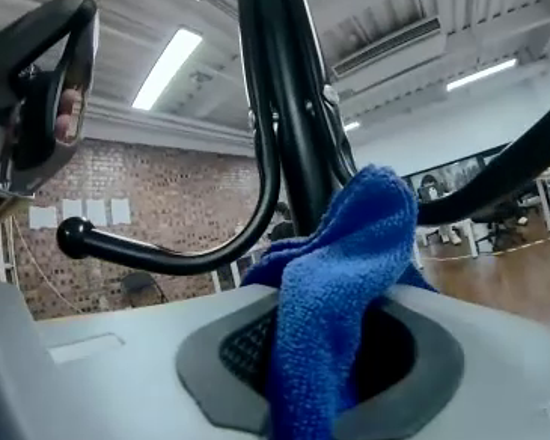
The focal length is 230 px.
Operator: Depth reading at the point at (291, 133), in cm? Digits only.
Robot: 12
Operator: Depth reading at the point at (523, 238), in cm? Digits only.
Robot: 189
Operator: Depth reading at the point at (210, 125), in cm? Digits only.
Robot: 323
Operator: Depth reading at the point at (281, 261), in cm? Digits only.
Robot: 11
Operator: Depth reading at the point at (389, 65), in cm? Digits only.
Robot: 221
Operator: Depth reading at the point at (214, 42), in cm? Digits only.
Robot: 204
